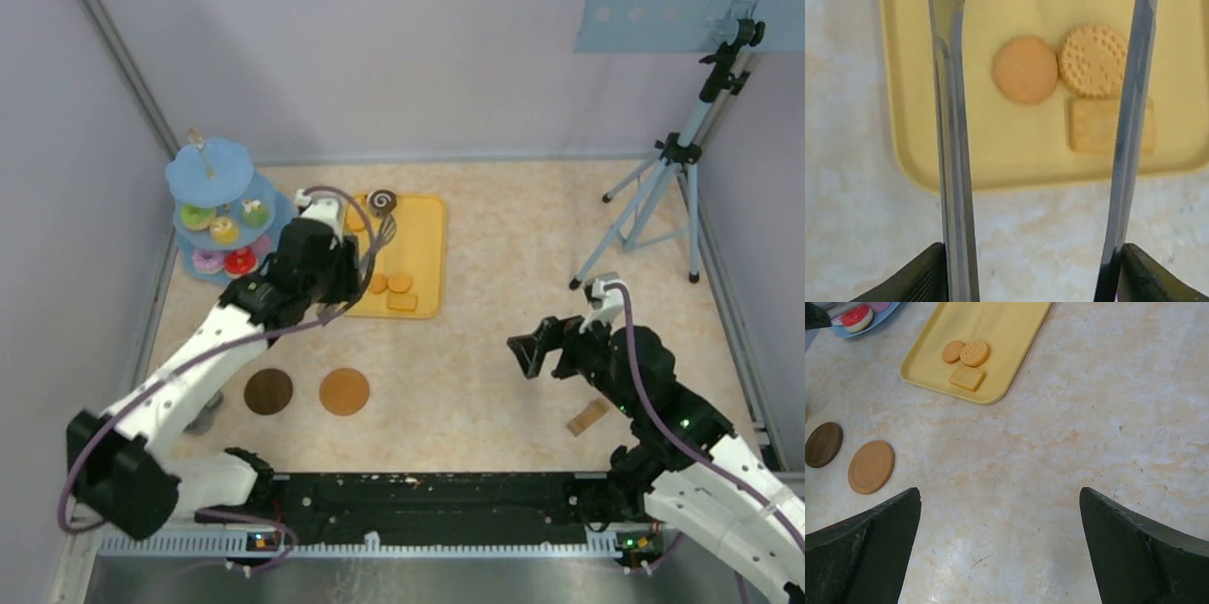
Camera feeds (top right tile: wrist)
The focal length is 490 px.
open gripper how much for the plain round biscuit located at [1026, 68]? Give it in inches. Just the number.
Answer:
1.7
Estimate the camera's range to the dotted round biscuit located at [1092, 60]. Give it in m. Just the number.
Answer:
0.317
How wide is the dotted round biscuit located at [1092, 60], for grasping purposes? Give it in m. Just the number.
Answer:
0.044
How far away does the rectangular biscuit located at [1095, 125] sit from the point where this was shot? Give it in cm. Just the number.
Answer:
31.9
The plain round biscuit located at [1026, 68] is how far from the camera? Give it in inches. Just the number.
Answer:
12.4
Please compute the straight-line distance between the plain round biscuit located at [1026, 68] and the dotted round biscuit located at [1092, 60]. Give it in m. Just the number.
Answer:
0.044
